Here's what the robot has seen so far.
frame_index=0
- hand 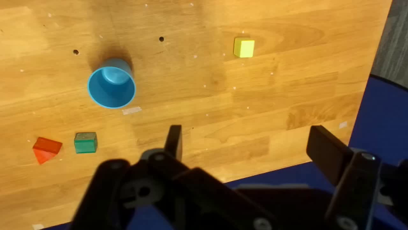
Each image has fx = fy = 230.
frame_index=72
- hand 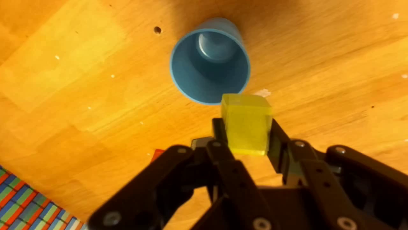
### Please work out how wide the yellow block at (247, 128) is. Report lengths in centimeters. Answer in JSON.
{"estimate_cm": 3}

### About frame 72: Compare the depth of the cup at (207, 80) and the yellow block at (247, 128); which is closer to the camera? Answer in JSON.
{"estimate": "yellow block"}

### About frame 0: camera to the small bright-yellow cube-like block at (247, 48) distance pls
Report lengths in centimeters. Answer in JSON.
{"estimate_cm": 49}

